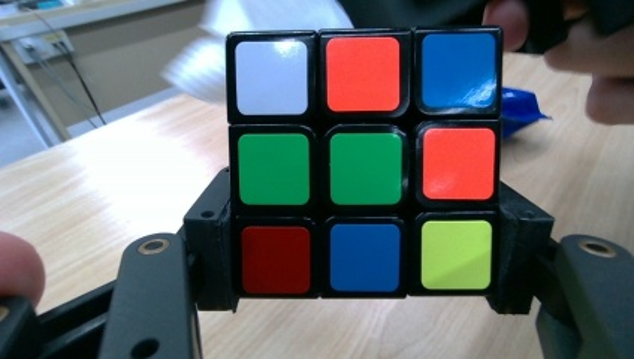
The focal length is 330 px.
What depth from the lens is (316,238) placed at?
0.256 ft

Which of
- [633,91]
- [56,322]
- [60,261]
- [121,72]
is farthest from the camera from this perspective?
[121,72]

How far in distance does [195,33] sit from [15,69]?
27.27 inches

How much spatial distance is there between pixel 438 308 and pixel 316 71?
0.514 ft

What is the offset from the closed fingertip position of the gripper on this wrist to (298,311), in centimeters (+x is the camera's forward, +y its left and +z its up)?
(7.6, 2.1, -7.5)

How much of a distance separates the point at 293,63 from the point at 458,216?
2.03 inches

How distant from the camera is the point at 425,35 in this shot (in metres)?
0.071

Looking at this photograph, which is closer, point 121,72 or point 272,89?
point 272,89

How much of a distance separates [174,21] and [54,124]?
2.164 feet

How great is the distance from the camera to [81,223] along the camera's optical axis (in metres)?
0.279

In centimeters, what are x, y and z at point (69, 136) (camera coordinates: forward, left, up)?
(133.5, 102.6, 17.8)

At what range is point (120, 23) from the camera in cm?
131.3

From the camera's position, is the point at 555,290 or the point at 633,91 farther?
the point at 633,91

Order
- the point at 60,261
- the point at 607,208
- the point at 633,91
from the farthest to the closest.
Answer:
the point at 60,261, the point at 607,208, the point at 633,91

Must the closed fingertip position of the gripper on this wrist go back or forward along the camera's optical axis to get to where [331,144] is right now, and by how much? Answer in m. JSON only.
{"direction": "back", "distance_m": 0.037}

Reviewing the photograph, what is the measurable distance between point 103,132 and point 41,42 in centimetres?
111.7

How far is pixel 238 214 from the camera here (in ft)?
0.260

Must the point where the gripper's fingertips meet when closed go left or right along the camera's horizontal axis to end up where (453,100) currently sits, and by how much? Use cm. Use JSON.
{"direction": "right", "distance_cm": 2.1}

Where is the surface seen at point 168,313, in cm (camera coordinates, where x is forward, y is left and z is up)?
(5.2, 2.4, -2.2)

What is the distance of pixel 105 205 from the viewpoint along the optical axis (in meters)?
0.295

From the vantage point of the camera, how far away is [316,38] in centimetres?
7.2

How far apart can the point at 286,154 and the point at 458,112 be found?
0.040 metres

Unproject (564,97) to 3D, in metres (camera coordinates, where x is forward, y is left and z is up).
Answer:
(0.346, -0.266, 0.088)

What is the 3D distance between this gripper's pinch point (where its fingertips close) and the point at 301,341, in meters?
0.106

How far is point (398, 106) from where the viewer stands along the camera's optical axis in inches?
2.88

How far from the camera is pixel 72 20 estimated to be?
1.209 metres
